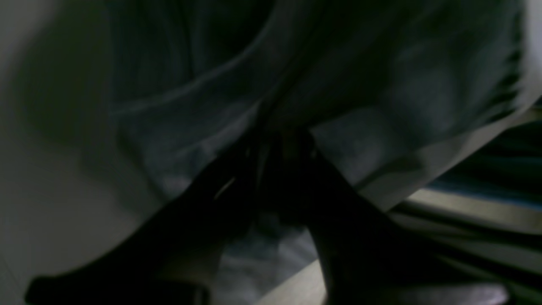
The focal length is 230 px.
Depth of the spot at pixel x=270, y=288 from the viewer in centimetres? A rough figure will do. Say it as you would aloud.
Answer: thirteen centimetres
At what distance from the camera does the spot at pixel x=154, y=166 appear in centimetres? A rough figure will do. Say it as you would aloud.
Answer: ten centimetres
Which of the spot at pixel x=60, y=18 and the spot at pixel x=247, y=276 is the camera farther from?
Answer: the spot at pixel x=247, y=276
